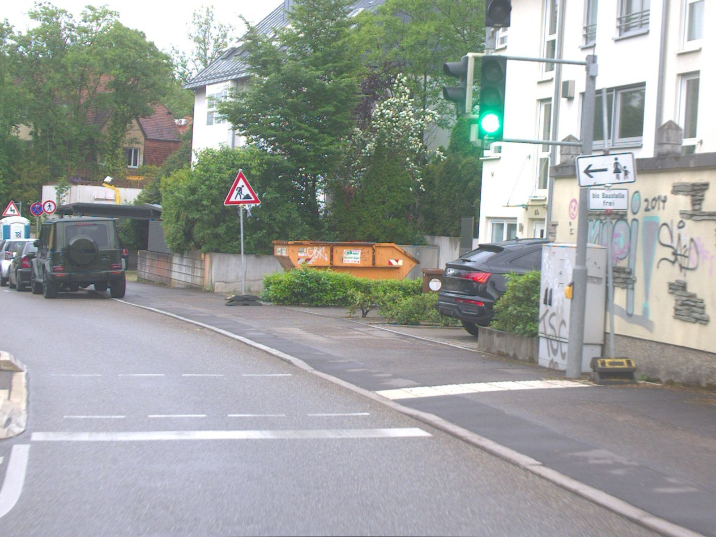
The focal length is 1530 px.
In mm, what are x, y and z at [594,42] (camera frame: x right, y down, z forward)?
(5305, -5036, 34442)

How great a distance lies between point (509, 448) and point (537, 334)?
8732 millimetres

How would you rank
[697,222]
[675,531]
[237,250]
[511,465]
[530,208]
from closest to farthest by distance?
1. [675,531]
2. [511,465]
3. [697,222]
4. [530,208]
5. [237,250]

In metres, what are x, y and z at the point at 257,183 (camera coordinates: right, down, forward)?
(-2.22, -1.87, 33.87)

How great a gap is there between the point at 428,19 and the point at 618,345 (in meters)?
35.0

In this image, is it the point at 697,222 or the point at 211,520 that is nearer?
the point at 211,520

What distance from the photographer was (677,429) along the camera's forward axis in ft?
40.4

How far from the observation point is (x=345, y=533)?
26.7 ft

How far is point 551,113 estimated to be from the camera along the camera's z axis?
36776 mm

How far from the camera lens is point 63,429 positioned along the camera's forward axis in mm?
12449

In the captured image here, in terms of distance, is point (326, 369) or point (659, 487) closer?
point (659, 487)

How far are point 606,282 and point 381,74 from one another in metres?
35.3

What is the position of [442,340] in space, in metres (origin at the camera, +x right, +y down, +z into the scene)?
(1.29, 1.10, 23.46)

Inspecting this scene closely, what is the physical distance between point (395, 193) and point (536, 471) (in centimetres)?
3312

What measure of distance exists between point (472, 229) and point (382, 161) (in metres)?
3.69

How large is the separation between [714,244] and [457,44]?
35805mm

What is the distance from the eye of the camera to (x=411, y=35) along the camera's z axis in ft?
165

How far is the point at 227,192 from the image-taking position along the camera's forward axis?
1587 inches

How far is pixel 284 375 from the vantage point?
1776 centimetres

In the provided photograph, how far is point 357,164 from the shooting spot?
145 feet

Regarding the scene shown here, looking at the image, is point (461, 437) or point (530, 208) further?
point (530, 208)

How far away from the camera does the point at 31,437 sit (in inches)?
464

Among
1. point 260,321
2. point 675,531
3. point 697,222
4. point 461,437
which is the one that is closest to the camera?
point 675,531
